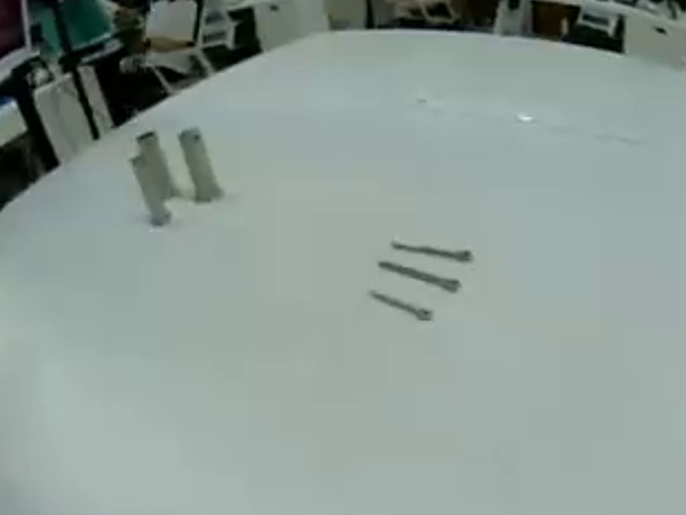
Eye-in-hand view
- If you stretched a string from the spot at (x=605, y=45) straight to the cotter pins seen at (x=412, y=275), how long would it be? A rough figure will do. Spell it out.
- Four thousand four hundred eleven millimetres
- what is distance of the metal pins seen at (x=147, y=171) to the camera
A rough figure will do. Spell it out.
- Three hundred sixty-three millimetres
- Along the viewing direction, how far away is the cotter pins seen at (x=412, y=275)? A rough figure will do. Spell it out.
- Two hundred seventy-four millimetres
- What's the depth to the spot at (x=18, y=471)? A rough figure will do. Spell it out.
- One hundred ninety millimetres
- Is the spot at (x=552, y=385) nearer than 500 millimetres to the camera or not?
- Yes
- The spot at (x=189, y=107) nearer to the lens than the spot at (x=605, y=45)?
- Yes
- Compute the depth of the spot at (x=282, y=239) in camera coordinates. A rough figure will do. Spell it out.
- Three hundred twenty-six millimetres
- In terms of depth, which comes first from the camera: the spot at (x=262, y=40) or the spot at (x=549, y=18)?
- The spot at (x=262, y=40)
